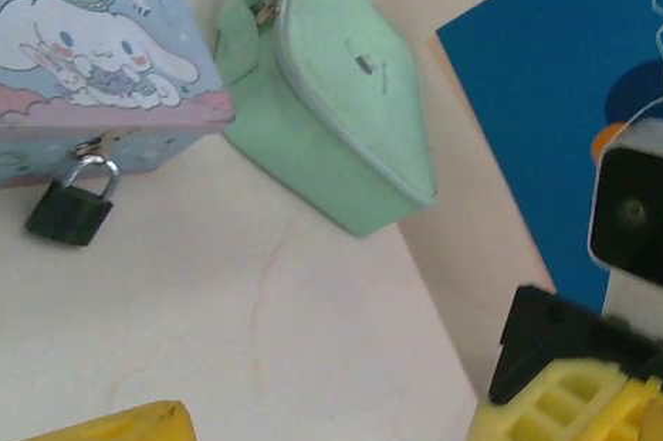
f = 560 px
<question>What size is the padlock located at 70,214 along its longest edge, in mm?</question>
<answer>51 millimetres end to end.</answer>
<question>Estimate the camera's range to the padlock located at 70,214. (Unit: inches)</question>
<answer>The padlock located at 70,214 sits about 11.3 inches away.</answer>
